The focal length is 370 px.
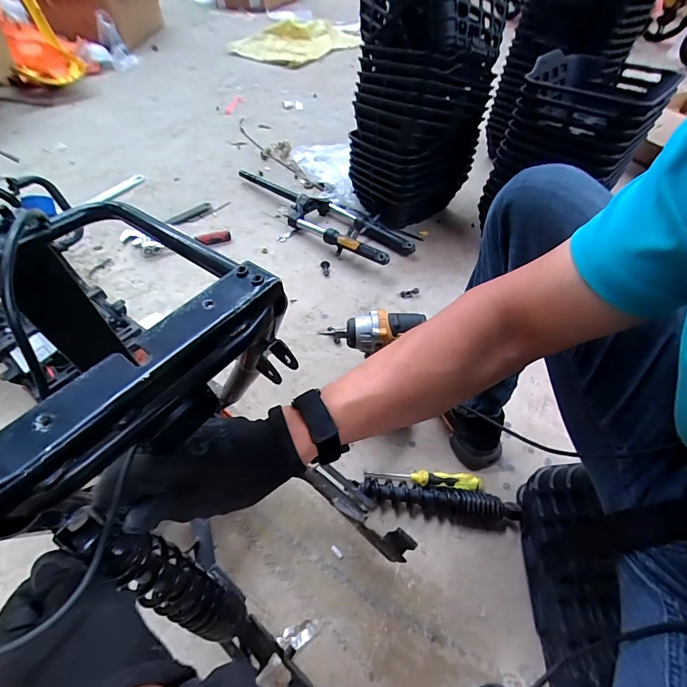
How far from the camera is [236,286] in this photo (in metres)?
0.261

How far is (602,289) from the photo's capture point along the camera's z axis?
25.6 cm

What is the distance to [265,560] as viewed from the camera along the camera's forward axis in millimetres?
585

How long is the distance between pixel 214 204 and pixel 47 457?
48.07 inches

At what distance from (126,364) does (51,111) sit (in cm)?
236.0

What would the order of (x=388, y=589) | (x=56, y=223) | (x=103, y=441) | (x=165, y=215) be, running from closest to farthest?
(x=103, y=441) < (x=56, y=223) < (x=388, y=589) < (x=165, y=215)

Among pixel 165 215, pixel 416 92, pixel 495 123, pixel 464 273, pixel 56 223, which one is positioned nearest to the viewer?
pixel 56 223

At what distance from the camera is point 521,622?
0.536 metres

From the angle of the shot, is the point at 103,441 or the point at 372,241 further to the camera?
the point at 372,241

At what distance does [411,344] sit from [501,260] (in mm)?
185

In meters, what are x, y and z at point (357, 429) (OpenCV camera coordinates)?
(0.012, 0.073, 0.317)

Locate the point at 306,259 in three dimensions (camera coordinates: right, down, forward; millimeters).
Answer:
(-109, -245, 1083)

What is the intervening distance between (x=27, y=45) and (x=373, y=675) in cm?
300.5

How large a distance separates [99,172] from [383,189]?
1073 millimetres

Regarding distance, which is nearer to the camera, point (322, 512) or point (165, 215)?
point (322, 512)

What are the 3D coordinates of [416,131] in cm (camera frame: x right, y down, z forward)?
(18.6, -54.3, 94.9)

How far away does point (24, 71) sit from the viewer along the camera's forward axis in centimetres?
174.5

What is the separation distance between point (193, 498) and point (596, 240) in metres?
0.350

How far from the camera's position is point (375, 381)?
1.045ft

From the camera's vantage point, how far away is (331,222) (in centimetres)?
121.5

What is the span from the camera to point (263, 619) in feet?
1.763

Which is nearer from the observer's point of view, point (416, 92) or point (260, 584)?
point (260, 584)

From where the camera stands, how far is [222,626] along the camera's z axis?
0.391 metres
